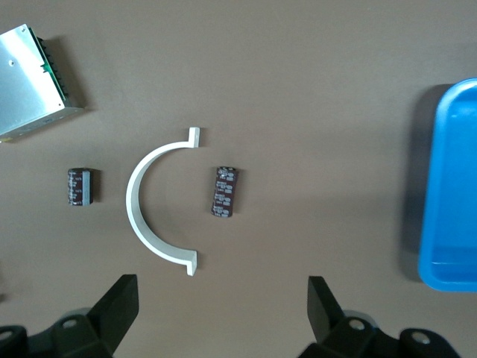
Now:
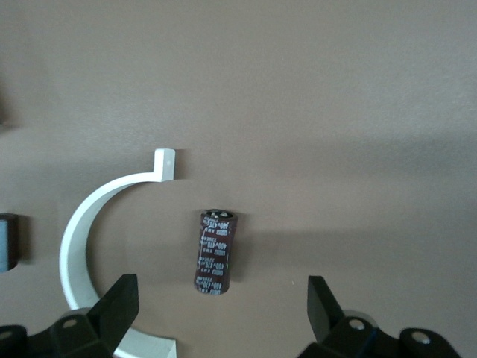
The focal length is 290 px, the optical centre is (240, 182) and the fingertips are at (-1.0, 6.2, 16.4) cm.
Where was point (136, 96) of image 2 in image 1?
[175, 92]
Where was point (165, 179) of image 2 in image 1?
[194, 146]
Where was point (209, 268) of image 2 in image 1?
[221, 201]
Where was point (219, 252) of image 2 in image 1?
[227, 191]
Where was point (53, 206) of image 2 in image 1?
[117, 164]
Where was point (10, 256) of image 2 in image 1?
[90, 195]
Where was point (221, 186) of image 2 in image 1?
[229, 152]
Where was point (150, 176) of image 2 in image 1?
[185, 144]
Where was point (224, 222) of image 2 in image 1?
[231, 173]
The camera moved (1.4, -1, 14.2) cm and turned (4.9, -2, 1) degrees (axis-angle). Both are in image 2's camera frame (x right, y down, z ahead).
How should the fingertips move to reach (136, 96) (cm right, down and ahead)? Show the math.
In image 1: (175, 92)
Lens distortion: small
With the camera's turn undone = (175, 92) rotated by (-4.9, 2, -1) degrees = (186, 120)
Disparity in x = 186 − 136 = 50 px
Pixels from centre = 186 − 240 = -54 px
Depth = (focal length × move right − pixels from centre × move ahead) / disparity = (290 × 1.4 − (-54) × 14.2) / 50 = (406 − (-766.8)) / 50 = 1172.8 / 50 = 23.5 cm
Right of the camera = (x − centre x) × depth / focal length = (136 − 240) × 23.5 / 290 = -8.4 cm
Down from the camera = (y − centre y) × depth / focal length = (96 − 182) × 23.5 / 290 = -7.0 cm
From the fingertips = (right, down, depth) − fingertips = (-8.4, -7.0, 23.5) − (-1.0, 6.2, 16.4) = (-7.4, -13.2, 7.1) cm
Would closing now pinch that exact spot? no
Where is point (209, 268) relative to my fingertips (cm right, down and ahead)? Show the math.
In image 1: (221, 201)
Lens distortion: small
With the camera's turn undone = (221, 201) rotated by (-4.9, 2, -1) degrees = (232, 226)
Disparity in y = 226 − 268 = -42 px
Pixels from centre = 226 − 182 = 44 px
Depth = (focal length × move down − pixels from centre × move ahead) / disparity = (290 × (-1) − 44 × 14.2) / (-42) = (-290 − 624.8) / (-42) = -914.8 / (-42) = 21.8 cm
Right of the camera = (x − centre x) × depth / focal length = (209 − 240) × 21.8 / 290 = -2.3 cm
Down from the camera = (y − centre y) × depth / focal length = (268 − 182) × 21.8 / 290 = 6.5 cm
From the fingertips = (right, down, depth) − fingertips = (-2.3, 6.5, 21.8) − (-1.0, 6.2, 16.4) = (-1.3, 0.3, 5.4) cm
Would closing now pinch that exact spot? no
